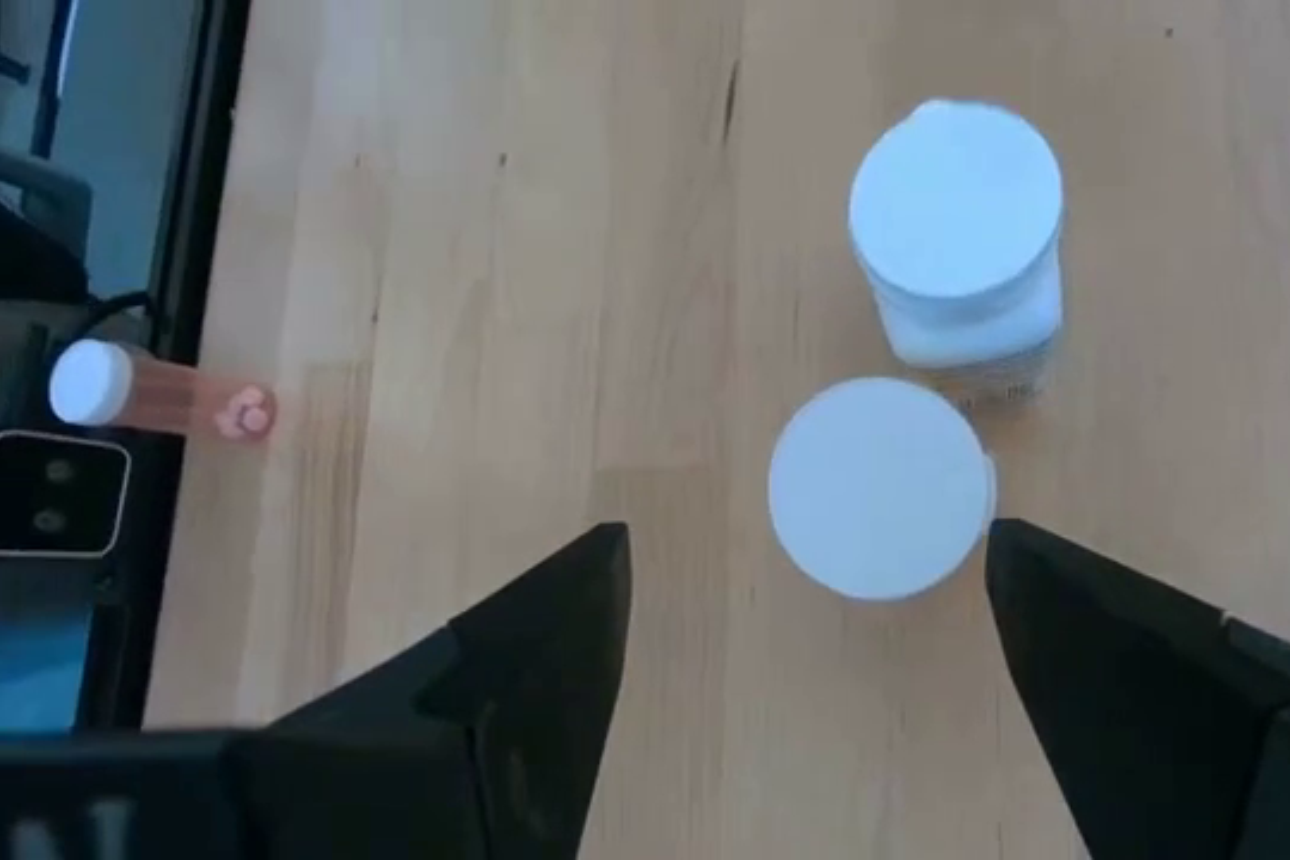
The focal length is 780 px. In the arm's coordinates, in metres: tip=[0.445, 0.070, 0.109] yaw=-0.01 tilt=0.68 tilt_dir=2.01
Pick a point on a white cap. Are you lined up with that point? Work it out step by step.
White cap: at (882, 476)
Where the gripper would land if it went straight down: (885, 575)
Error right in the picture: about 0.001 m
Error up in the picture: about 0.019 m
Picture right, in the arm's axes = (cos(yaw), sin(yaw)) = (cos(-0.01), sin(-0.01)) = (1.000, -0.010)
Picture up, in the arm's axes = (-sin(yaw), cos(yaw)) = (0.010, 1.000)
Move = error right * picture right + error up * picture up = 0.001 * (1.000, -0.010) + 0.019 * (0.010, 1.000) = (0.001, 0.019) m
Target = tip + move = (0.445, 0.070) + (0.001, 0.019) = (0.446, 0.089) m
Distance to move = sqrt(0.001^2 + 0.019^2) = 0.019 m
Lined up (within 0.02 m)? 0.019 < 0.02, so yes
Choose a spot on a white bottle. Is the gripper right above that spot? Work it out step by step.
White bottle: at (956, 204)
Where the gripper would land if it went straight down: (885, 575)
Error right in the picture: about 0.019 m
Error up in the picture: about 0.065 m
Picture right, in the arm's axes = (cos(yaw), sin(yaw)) = (cos(-0.01), sin(-0.01)) = (1.000, -0.010)
Picture up, in the arm's axes = (-sin(yaw), cos(yaw)) = (0.010, 1.000)
Move = error right * picture right + error up * picture up = 0.019 * (1.000, -0.010) + 0.065 * (0.010, 1.000) = (0.020, 0.065) m
Target = tip + move = (0.445, 0.070) + (0.020, 0.065) = (0.465, 0.135) m
Distance to move = sqrt(0.020^2 + 0.065^2) = 0.068 m
Lined up (within 0.02 m)? 0.068 >= 0.02, so no
